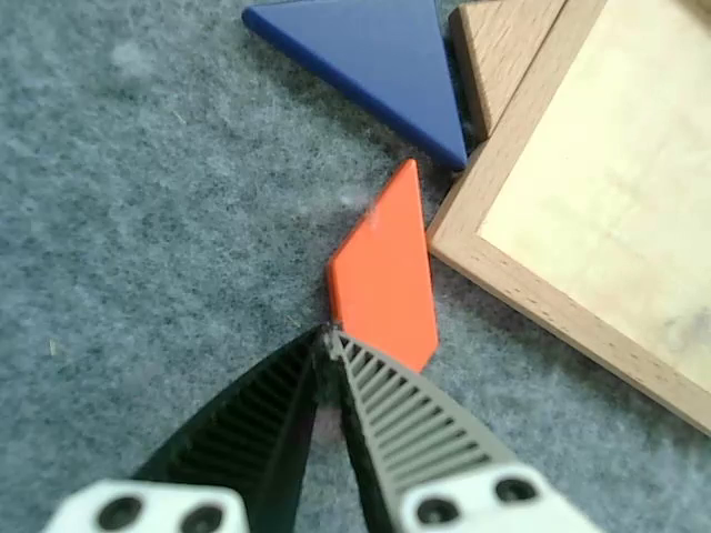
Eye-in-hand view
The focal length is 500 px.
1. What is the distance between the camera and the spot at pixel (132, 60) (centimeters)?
11.4
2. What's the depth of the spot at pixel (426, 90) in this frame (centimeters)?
12.3
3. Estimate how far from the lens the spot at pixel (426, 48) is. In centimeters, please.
12.2
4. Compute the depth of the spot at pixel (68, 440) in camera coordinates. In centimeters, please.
11.5
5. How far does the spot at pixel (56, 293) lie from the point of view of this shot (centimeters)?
11.2
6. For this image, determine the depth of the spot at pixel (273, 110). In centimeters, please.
12.2
